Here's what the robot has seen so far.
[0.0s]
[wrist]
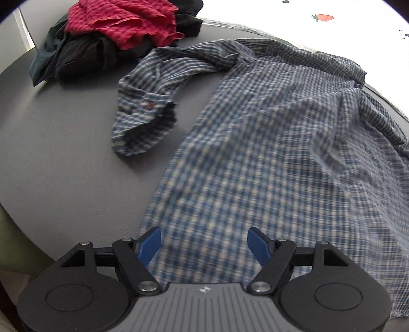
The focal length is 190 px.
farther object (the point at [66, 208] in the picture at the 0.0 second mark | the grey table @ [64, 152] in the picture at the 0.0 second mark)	The grey table @ [64, 152] in the picture at the 0.0 second mark.
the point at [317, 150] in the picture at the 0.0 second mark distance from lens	24.4 centimeters.
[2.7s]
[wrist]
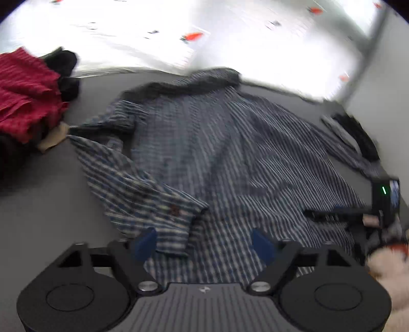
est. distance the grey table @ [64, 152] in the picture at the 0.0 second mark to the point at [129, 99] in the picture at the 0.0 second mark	13.4 centimeters.
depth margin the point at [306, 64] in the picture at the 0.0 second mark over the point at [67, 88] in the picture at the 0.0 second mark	5.7 centimeters.
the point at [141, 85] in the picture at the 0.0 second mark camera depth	25.3 centimeters.
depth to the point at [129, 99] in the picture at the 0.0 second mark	23.9 centimeters.
